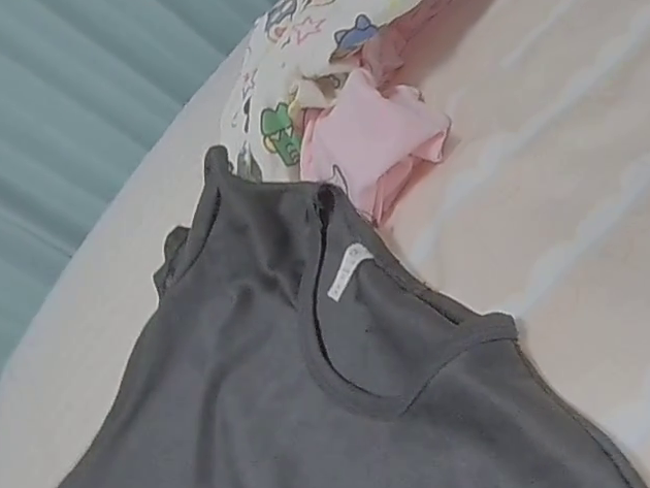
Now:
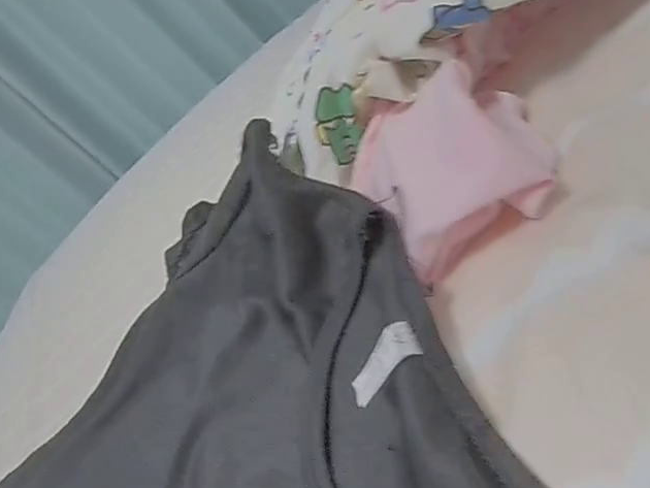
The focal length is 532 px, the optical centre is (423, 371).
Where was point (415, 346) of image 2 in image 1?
[367, 253]
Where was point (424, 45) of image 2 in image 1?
[334, 63]
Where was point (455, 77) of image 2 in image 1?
[362, 80]
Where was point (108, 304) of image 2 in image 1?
[101, 349]
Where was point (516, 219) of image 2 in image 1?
[427, 166]
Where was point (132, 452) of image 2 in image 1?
[161, 432]
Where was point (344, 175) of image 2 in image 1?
[293, 172]
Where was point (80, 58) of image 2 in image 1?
[14, 151]
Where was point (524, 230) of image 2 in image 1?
[434, 172]
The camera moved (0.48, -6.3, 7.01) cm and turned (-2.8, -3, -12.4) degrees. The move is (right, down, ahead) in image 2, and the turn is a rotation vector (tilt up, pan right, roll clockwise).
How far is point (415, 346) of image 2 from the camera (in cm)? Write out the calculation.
Same point in image 1: (367, 253)
Lens distortion: small
Without the rotation = (367, 253) rotated by (2.8, 3, 12.4) degrees = (424, 220)
Shift in y = 220 - 346 = -126 px
Pixels from centre = 220 - 371 = -151 px
Depth = (focal length · move down - pixels from centre · move ahead) / shift = (532 · (-6.3) - (-151) · 7.01) / (-126) = (-3351.6 - (-1058.51)) / (-126) = -2293.09 / (-126) = 18.2 cm
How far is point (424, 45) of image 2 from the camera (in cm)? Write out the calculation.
Same point in image 1: (334, 63)
Lens distortion: too large to triangulate
Estimated depth ≈ 23.0 cm
